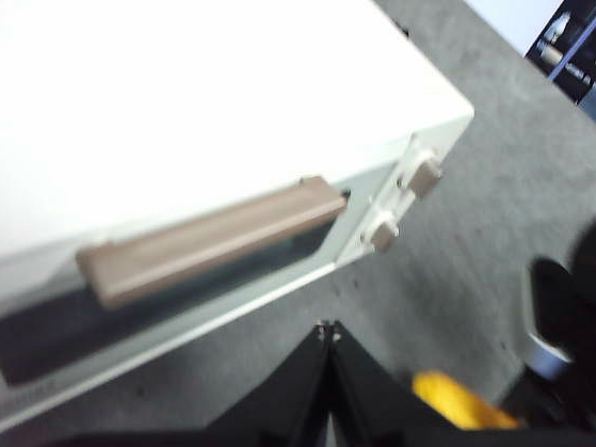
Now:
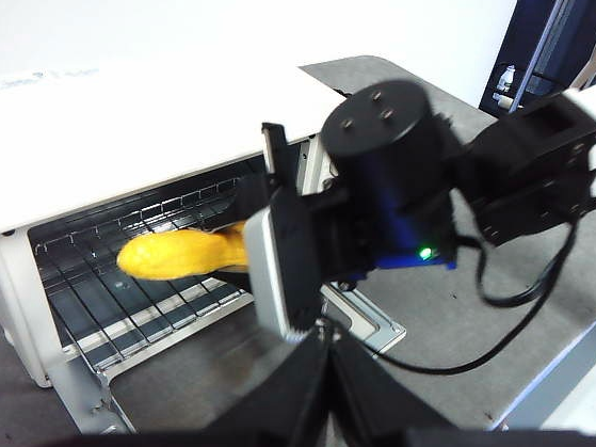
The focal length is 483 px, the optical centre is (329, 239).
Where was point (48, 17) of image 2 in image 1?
out of view
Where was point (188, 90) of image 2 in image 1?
[216, 39]
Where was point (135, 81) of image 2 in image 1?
[137, 10]
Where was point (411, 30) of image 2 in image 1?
out of view
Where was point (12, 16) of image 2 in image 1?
out of view
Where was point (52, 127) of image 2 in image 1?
out of view
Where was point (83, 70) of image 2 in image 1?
out of view
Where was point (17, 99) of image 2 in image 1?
out of view
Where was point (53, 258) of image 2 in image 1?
out of view
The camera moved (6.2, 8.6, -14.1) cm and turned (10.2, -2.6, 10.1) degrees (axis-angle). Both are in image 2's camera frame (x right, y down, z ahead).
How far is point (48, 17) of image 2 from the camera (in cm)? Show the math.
In image 1: out of view, so can't triangulate
Depth by eye ≈ 63.9 cm
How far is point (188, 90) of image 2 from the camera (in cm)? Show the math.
In image 1: (216, 39)
Lens distortion: small
Corrected for the turn = (216, 39) rotated by (-10.2, 2.6, -10.1) degrees = (220, 154)
Disparity in y = 154 - 90 = 64 px
Pixels from centre = 154 - 239 = -85 px
Depth = (focal length * move down - pixels from centre * move ahead) / disparity = (483 * 8.6 - (-85) * (-14.1)) / 64 = (4153.8 - 1198.5) / 64 = 2955.3 / 64 = 46.2 cm
